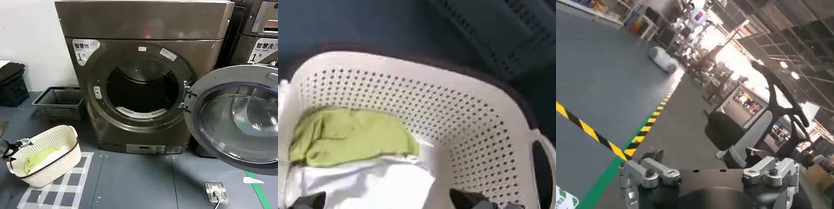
Please identify which of the green cloth at (352, 134) and the spot at (453, 183) is nearest the camera.

the green cloth at (352, 134)

Please identify which of the spot at (280, 167) and the spot at (427, 89) is nearest the camera.

the spot at (280, 167)

Please identify which of the spot at (293, 16) and the spot at (413, 184) is nearest the camera.

the spot at (413, 184)

Please identify which of the spot at (493, 188) and the spot at (544, 27) is nearest the camera.

the spot at (493, 188)

If you stretched a string from the spot at (413, 184) straight to the green cloth at (352, 134), how long would it be?

125 mm

how far is the spot at (293, 16) from the spot at (544, 27) in real life

520 mm

